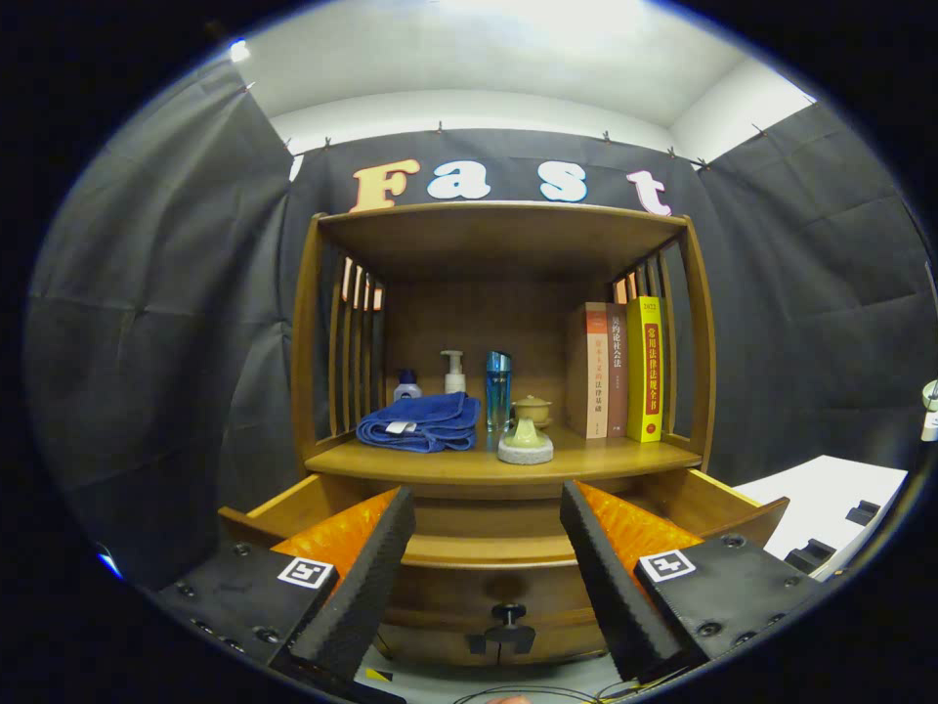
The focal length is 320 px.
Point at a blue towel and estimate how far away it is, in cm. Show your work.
Pixel: (443, 414)
Edges: (357, 428), (476, 420)
Apparent size = sqrt((476 - 357)^2 + (428 - 420)^2) = 119 px
Real size ≈ 20.8 cm
Depth = focal length * real size / apparent size = 320 * 20.8 / 119 = 55.9 cm
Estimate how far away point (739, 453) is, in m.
1.037
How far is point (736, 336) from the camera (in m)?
1.094
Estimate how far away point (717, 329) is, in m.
1.102
